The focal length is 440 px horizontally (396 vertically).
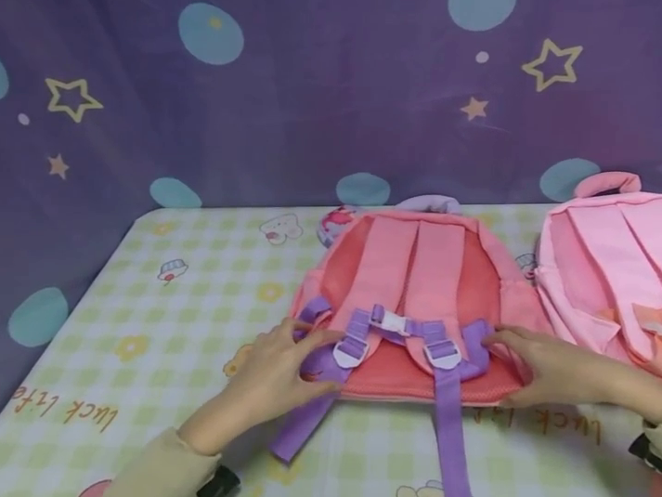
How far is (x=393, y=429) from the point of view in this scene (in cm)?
45.5

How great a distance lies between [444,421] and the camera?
43.1 cm

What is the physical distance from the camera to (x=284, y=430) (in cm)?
45.9

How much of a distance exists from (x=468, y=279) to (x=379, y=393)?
18.8cm

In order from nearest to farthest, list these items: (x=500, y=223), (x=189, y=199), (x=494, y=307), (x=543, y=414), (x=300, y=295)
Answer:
(x=543, y=414) < (x=494, y=307) < (x=300, y=295) < (x=500, y=223) < (x=189, y=199)

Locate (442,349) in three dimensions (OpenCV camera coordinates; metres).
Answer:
(0.113, 0.113, 0.446)

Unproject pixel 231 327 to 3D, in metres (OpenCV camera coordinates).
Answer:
(-0.125, 0.111, 0.582)

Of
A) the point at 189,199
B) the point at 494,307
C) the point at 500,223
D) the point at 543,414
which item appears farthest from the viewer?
the point at 189,199

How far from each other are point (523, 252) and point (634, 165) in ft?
0.69

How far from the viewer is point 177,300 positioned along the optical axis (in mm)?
624

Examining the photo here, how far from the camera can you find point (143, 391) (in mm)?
534

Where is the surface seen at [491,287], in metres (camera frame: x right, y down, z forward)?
(0.193, 0.053, 0.522)

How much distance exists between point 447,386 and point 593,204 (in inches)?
14.07

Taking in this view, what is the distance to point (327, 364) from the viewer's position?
1.522 feet

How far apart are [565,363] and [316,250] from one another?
0.38 metres

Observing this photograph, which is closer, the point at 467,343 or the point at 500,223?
the point at 467,343

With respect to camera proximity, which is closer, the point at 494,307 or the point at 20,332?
the point at 494,307

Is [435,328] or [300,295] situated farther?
[300,295]

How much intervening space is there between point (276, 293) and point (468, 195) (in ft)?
1.11

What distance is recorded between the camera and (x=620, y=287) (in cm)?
48.2

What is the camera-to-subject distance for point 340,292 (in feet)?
1.77

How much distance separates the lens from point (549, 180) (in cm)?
63.6

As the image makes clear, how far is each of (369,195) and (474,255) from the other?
209 mm
